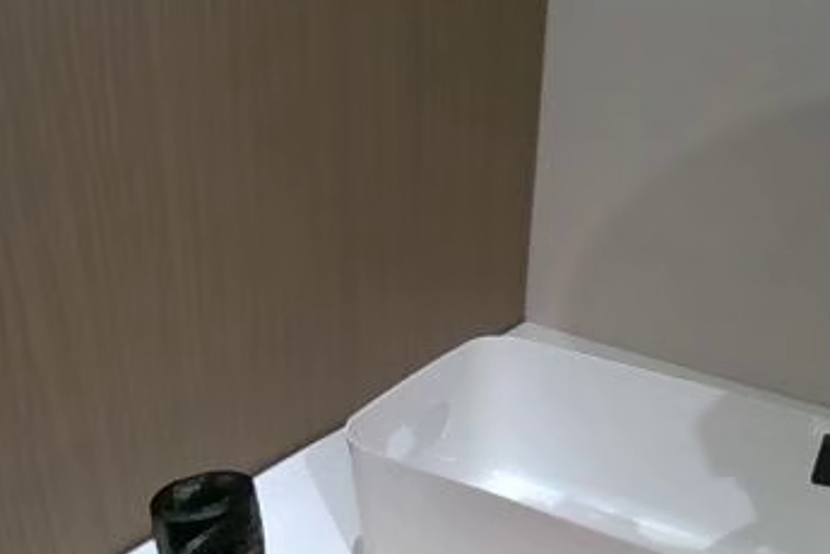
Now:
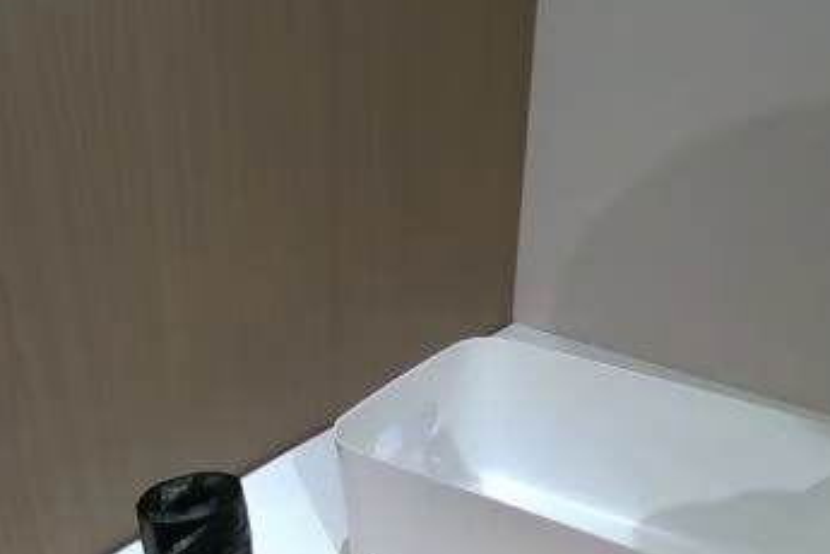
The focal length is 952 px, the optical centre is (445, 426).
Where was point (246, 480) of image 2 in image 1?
[259, 479]
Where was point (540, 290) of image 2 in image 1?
[553, 284]
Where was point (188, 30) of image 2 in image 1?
[200, 31]
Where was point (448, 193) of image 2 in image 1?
[460, 192]
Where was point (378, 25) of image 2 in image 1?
[390, 24]
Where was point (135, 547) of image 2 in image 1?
[149, 546]
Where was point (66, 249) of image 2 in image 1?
[80, 250]
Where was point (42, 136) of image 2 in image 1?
[55, 137]
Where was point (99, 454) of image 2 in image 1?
[114, 453]
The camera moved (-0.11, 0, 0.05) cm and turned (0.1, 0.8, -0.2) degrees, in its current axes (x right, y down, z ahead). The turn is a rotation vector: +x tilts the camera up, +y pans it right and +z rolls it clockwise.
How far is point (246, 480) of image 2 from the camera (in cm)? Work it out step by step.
Match in image 1: (259, 479)
Lens distortion: small
Corrected for the turn = (259, 479) rotated by (-0.1, -0.8, 0.2) degrees = (245, 480)
Parallax in x = 245 - 246 = -1 px, too small to triangulate
Estimated depth ≈ 72.5 cm
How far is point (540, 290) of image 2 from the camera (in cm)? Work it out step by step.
Match in image 1: (553, 284)
Lens distortion: small
Corrected for the turn = (553, 284) rotated by (-0.1, -0.8, 0.2) degrees = (540, 286)
Parallax in y = 286 - 290 = -4 px, too small to triangulate
Estimated depth ≈ 98.4 cm
